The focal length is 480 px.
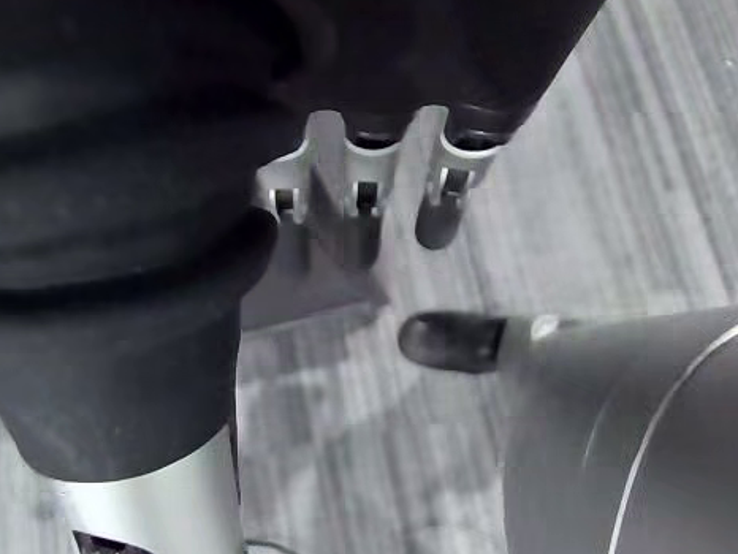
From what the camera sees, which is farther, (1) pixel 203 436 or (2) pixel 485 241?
(2) pixel 485 241

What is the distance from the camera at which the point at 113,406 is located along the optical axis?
0.120 meters

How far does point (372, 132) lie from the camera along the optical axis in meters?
0.099

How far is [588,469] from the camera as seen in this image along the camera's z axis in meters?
0.174

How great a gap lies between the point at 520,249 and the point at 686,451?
0.447 meters

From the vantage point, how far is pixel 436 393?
558 millimetres

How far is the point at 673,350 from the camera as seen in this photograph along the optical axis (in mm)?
177

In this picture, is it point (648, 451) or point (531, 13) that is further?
point (648, 451)

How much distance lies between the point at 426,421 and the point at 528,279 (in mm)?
202

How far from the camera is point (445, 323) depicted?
568mm

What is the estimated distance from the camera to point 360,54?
6.9 cm

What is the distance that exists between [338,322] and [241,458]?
21.2 cm

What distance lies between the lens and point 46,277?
59mm

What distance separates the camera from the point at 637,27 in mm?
617

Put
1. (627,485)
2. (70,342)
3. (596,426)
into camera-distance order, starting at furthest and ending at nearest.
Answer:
(596,426)
(627,485)
(70,342)

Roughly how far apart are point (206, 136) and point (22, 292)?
3.5 centimetres

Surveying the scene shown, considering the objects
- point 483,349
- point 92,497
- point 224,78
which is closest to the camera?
point 224,78

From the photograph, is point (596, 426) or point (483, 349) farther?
point (483, 349)

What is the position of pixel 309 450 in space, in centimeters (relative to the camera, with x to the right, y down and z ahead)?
(-7.3, 21.2, 56.9)

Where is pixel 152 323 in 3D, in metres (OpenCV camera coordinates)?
(-0.032, 0.007, 0.068)

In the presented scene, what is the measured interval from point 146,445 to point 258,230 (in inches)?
3.65

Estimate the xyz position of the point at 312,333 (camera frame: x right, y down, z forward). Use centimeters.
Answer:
(-7.2, 7.1, 59.8)

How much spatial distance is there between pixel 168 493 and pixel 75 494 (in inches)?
1.08
